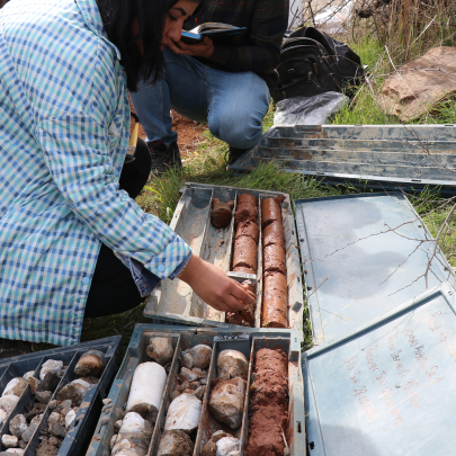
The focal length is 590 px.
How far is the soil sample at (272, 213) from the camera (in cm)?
265.4
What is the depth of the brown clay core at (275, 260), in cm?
228.7
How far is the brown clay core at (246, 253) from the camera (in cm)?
234.9
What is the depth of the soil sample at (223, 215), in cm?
269.5
